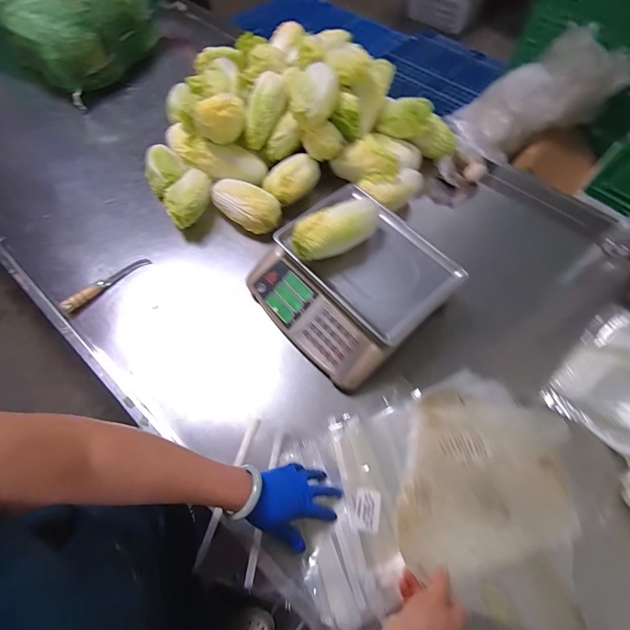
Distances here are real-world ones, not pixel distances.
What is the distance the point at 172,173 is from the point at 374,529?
34.30 inches

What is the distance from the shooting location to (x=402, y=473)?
0.556 meters

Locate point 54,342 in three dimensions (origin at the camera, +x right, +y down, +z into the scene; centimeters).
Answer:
(-120.2, 12.6, 156.5)

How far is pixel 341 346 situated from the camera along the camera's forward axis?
631mm

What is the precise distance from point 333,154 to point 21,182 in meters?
0.865

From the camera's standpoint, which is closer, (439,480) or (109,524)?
(109,524)

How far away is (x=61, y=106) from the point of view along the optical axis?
113.1cm

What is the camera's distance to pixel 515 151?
138.7 centimetres

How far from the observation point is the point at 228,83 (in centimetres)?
87.9

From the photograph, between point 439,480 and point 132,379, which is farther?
point 132,379

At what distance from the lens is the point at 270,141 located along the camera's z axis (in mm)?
796

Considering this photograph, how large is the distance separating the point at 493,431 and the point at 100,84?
5.426ft

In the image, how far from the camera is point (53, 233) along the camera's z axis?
2.593ft

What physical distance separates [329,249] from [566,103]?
128.9cm

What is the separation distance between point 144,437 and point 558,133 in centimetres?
170.8

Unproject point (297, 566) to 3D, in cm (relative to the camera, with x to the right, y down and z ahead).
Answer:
(-2.5, 37.2, 50.2)

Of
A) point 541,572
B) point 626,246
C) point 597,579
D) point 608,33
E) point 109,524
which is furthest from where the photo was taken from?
point 608,33

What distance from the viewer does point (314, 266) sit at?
64.8cm

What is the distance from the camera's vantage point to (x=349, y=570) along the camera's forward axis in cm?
50.6

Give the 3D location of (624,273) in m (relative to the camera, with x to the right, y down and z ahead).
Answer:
(0.729, -0.097, 0.801)

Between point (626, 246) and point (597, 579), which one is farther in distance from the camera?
point (626, 246)

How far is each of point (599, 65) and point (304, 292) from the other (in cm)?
137.7

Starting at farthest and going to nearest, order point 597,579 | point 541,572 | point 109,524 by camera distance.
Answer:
point 597,579 > point 541,572 > point 109,524
